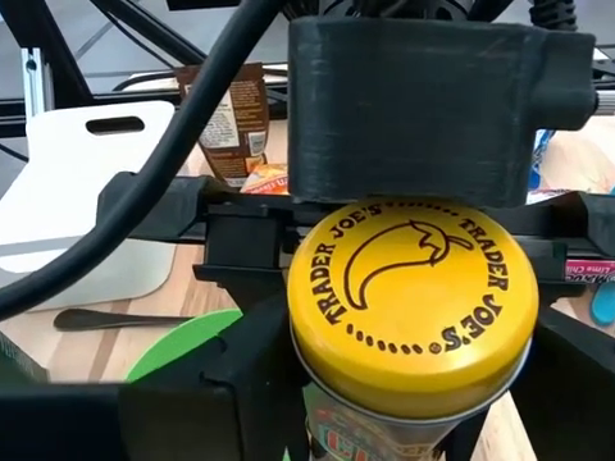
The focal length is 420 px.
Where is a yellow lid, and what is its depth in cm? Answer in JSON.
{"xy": [413, 286], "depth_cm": 7.6}
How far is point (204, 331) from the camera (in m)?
0.275
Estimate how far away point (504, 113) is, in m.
0.075
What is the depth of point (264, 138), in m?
0.423
